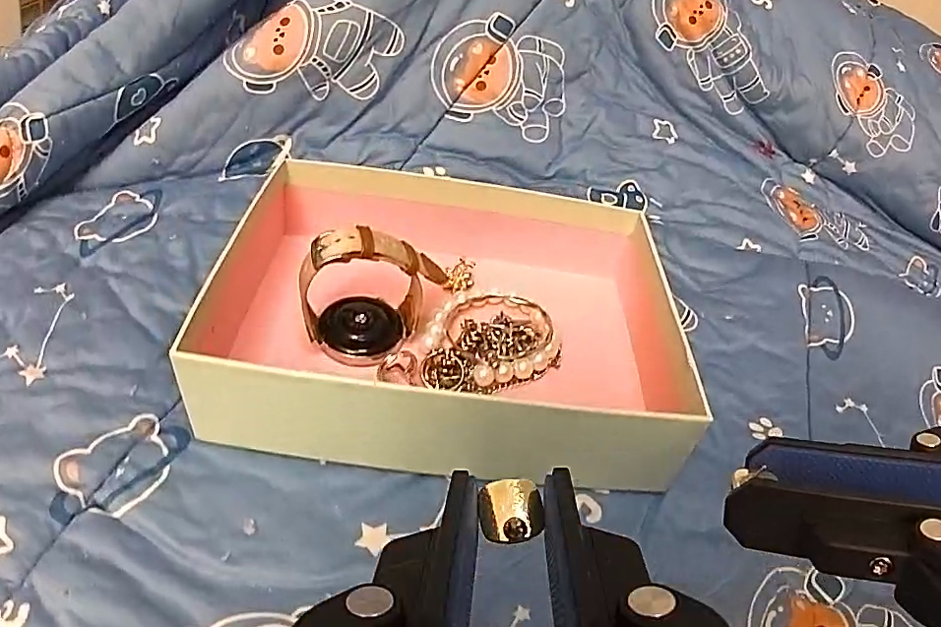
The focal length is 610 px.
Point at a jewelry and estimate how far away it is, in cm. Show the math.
Location: (359, 328)
Edges: (355, 364), (398, 239)
Apparent span = √((398 − 355)² + (364 − 239)²) = 132 px
Actual span ≈ 5.9 cm
Depth = focal length × actual span / apparent span = 610 × 5.9 / 132 = 27.3 cm
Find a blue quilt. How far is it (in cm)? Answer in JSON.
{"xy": [4, 257], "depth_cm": 24.2}
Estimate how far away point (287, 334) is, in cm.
26.8
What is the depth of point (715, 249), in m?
0.404
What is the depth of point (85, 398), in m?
0.207
